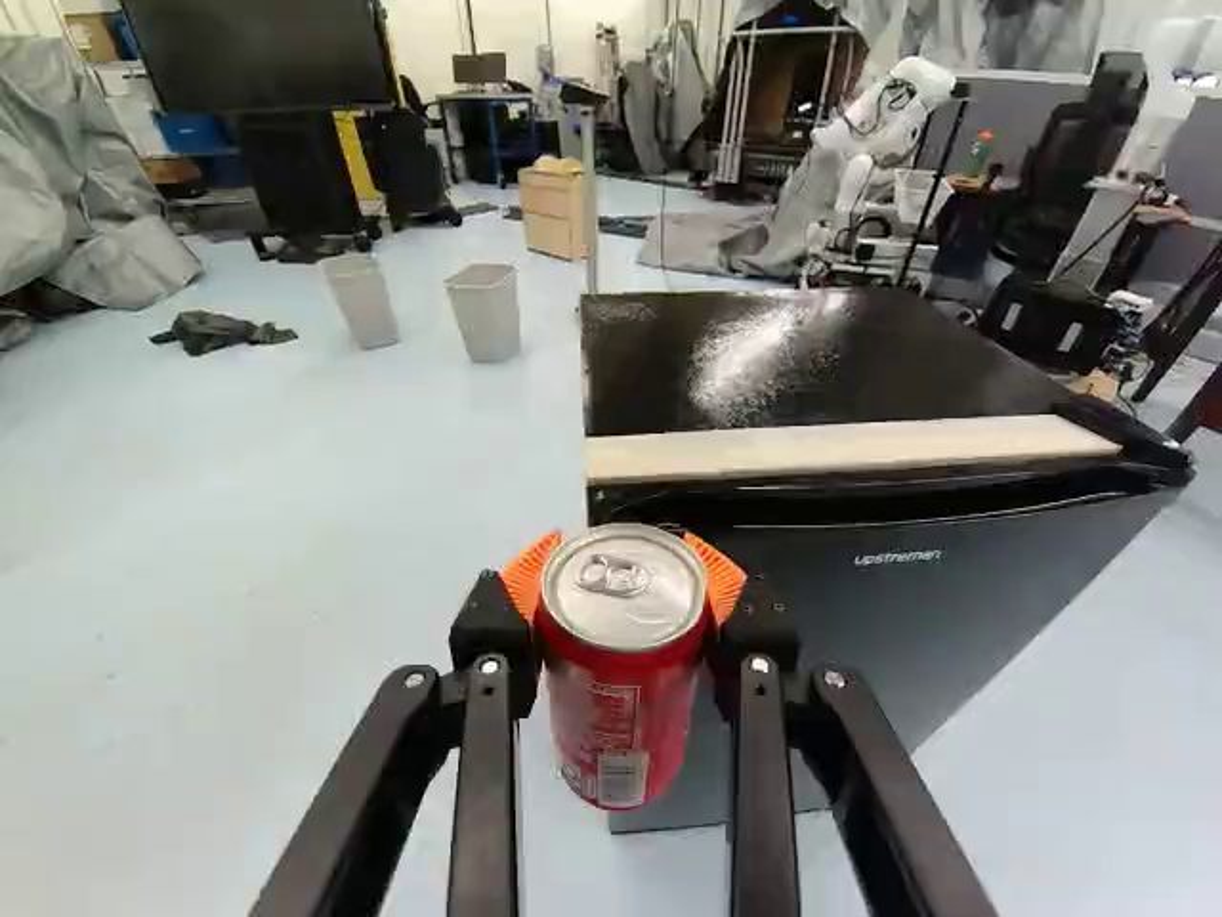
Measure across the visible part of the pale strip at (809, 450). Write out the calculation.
Physical size ≈ 42.7 cm
Endpoints: (584, 462), (1101, 436)
Size in the image = √((1101 − 584)² + (462 − 436)²) = 518 px
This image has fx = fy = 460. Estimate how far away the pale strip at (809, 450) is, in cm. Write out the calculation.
Distance from the camera = focal length × physical size ÷ size in the image = 460 × 42.7 ÷ 518 = 37.9 cm
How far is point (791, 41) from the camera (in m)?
3.872
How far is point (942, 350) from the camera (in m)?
0.499
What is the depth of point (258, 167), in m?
3.151
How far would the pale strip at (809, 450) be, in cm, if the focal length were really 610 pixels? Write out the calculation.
Distance from the camera = focal length × physical size ÷ size in the image = 610 × 42.7 ÷ 518 = 50.3 cm
